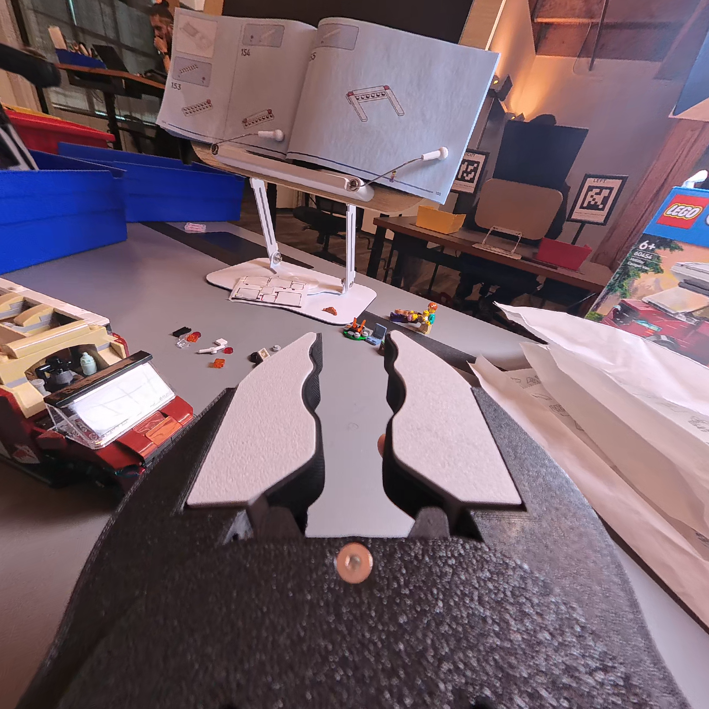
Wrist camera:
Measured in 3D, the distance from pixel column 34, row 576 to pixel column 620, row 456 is 36.8 centimetres.
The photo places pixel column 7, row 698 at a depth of 10.1 centimetres.
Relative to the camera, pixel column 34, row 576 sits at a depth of 12.7 centimetres.
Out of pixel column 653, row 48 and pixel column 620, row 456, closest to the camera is pixel column 620, row 456.
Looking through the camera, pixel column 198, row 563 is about 5.0 centimetres away.
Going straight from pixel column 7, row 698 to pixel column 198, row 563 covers 13.2 centimetres.
